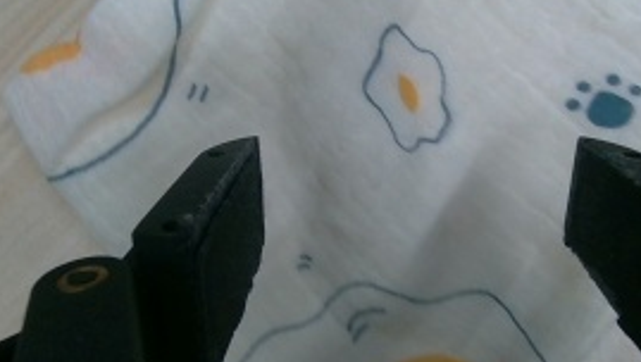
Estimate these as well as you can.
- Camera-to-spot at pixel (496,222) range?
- I'd say 12.0 cm.
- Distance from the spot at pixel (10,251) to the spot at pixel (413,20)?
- roughly 12.1 cm
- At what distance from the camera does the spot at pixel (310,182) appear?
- Close to 12.7 cm.
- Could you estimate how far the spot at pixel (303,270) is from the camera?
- Its depth is about 12.3 cm.
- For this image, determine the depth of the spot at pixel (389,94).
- Around 12.7 cm.
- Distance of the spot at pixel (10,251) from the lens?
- 14.3 cm.
